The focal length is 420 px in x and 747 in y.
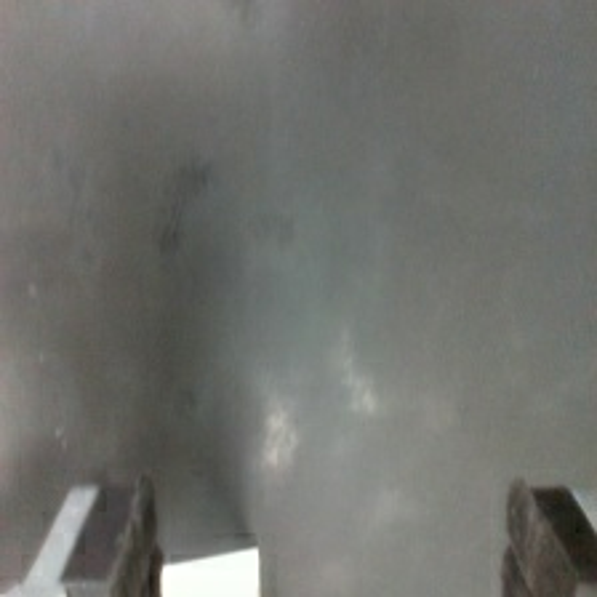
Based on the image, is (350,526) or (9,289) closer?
(9,289)

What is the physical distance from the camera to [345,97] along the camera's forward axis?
127 mm

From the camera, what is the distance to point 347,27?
122mm

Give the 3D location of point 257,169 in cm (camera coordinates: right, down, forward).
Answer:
(-1.4, -2.1, 12.8)

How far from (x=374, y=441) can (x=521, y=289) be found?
0.061 meters

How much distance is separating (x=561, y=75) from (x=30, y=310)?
17.0 centimetres

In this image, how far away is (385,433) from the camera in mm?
156

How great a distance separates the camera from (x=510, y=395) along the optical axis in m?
0.161

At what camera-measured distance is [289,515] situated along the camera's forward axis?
0.518 ft

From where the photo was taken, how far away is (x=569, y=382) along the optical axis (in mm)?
163

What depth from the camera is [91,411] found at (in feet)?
0.449

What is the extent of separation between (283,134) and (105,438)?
81 mm

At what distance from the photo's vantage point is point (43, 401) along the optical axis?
0.134 metres

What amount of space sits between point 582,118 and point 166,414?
14.9 centimetres

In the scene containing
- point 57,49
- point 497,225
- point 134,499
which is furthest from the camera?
point 497,225

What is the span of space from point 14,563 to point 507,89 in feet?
0.614

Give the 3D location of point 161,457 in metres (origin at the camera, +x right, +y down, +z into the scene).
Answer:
(-0.048, 0.031, 0.144)

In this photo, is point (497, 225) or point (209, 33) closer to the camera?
point (209, 33)

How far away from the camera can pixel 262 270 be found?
5.31 inches

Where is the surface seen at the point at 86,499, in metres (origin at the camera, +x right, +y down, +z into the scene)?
(-0.041, 0.022, 0.080)

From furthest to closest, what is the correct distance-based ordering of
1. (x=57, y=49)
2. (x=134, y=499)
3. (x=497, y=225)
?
(x=497, y=225), (x=57, y=49), (x=134, y=499)

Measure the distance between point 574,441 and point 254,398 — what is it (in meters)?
0.129

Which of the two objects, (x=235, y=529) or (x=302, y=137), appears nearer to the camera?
(x=302, y=137)
